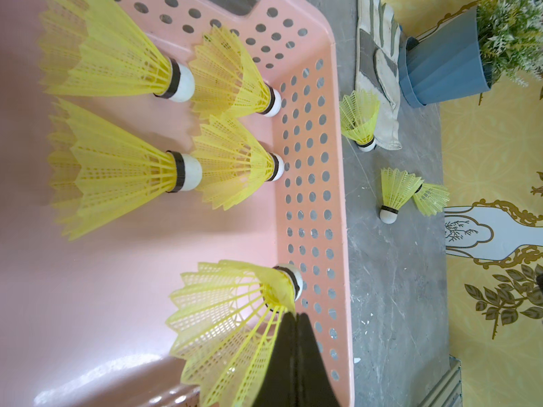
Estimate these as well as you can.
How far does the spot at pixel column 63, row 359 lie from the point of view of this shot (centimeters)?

14.5 centimeters

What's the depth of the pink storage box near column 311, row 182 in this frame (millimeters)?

197 millimeters

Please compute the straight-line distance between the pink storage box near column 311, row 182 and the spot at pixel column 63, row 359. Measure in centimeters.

19.3 centimeters

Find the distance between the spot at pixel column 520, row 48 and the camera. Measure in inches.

12.5 inches

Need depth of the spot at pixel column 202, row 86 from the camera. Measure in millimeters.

179 millimeters

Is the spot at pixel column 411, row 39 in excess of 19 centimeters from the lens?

yes

